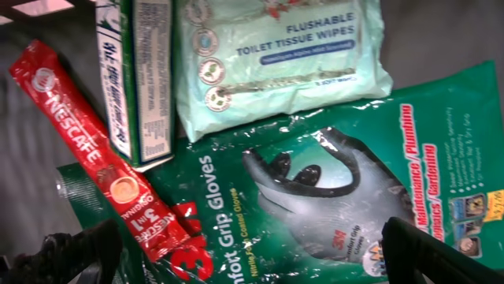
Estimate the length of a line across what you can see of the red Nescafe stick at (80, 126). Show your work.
Actual size ≈ 16.0 cm
Opposite edges: (23, 51), (171, 248)
Size in pixels = √((171 − 23)² + (248 − 51)²) = 246 px
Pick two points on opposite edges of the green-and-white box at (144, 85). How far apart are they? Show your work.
Actual size ≈ 3.6 cm
Opposite edges: (102, 86), (169, 85)
Size in pixels = √((169 − 102)² + (86 − 85)²) = 67 px
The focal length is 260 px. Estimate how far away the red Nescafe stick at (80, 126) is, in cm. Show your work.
Distance = focal length × actual size ÷ size in pixels = 260 × 16.0 ÷ 246 = 16.9 cm
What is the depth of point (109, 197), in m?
0.166
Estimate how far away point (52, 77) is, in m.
0.162
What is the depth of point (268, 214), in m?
0.175
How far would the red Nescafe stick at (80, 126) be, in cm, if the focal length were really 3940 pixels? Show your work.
Distance = focal length × actual size ÷ size in pixels = 3940 × 16.0 ÷ 246 = 256.3 cm
